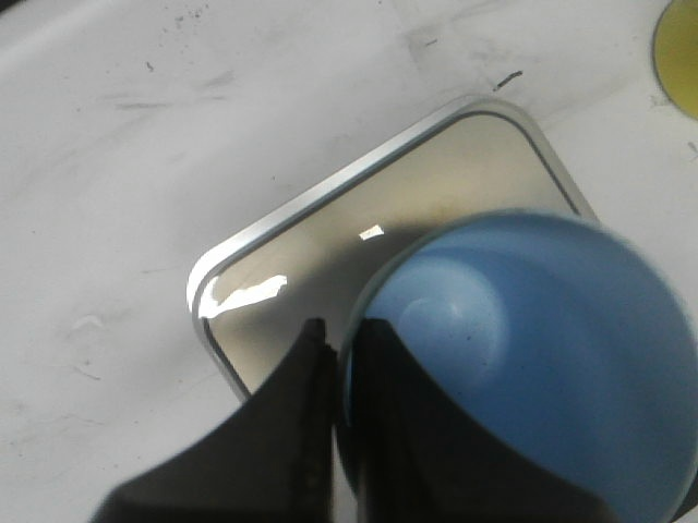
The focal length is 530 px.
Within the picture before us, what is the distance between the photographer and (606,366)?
133mm

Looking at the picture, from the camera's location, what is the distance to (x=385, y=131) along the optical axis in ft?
0.75

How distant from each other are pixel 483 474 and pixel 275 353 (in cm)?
13.0

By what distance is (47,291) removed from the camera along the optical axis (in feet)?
0.72

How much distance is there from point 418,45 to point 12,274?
19.3 cm

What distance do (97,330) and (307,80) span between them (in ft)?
0.44

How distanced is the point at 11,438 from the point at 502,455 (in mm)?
221

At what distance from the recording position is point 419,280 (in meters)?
0.18

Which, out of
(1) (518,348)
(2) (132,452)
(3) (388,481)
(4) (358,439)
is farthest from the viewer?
(2) (132,452)

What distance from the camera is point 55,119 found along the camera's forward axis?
22.1 centimetres

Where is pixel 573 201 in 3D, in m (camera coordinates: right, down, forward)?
(0.081, -0.013, 0.194)

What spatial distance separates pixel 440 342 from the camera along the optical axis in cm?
18.0

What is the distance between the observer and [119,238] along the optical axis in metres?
0.22

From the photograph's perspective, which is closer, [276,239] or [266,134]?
[276,239]

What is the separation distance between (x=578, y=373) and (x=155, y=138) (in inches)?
7.07

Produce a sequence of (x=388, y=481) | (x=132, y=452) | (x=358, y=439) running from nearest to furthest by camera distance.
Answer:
(x=388, y=481), (x=358, y=439), (x=132, y=452)

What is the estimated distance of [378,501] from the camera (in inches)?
3.04

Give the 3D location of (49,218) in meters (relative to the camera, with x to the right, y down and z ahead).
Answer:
(-0.122, -0.008, 0.220)

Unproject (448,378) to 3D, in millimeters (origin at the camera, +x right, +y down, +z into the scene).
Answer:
(33, 47, 178)

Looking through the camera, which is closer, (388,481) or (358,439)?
(388,481)

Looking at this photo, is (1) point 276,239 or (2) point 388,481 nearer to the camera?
(2) point 388,481

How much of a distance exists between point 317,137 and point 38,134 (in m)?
0.11

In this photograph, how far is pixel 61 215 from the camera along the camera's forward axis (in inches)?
8.66
